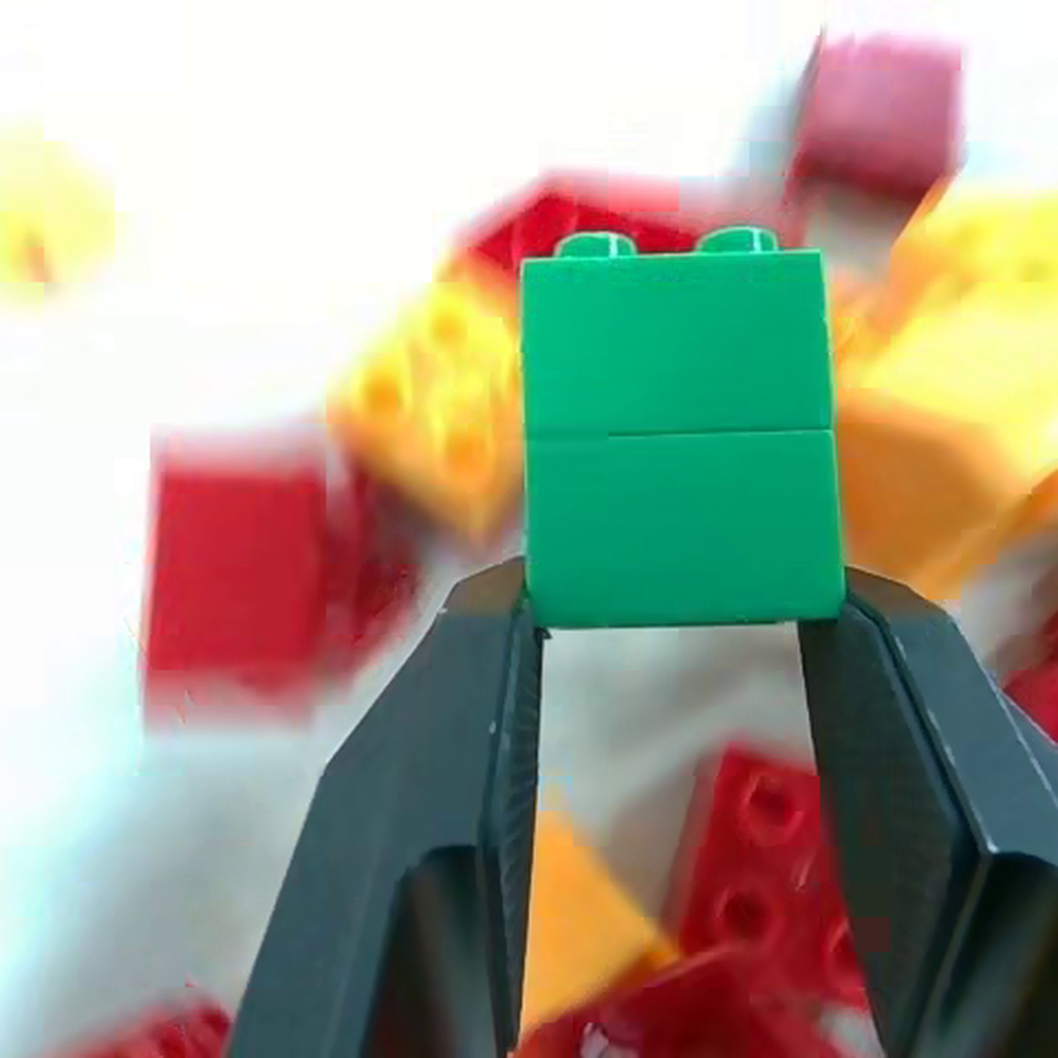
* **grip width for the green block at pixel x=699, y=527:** 18 mm
